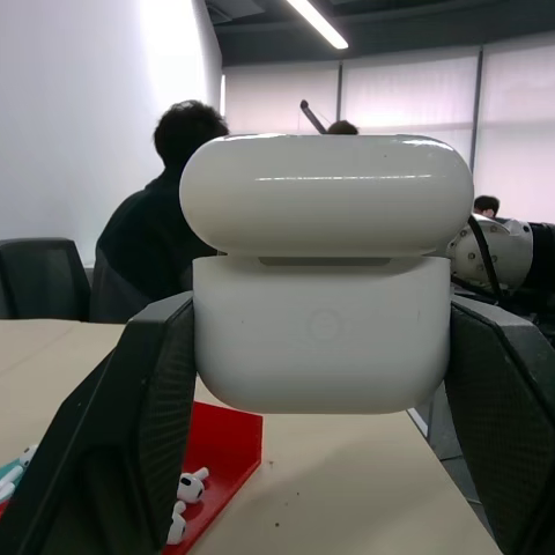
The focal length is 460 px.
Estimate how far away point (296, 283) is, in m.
0.086
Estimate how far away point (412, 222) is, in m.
0.078
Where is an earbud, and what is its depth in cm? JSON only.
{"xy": [191, 488], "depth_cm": 27.8}
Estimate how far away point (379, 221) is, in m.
0.077
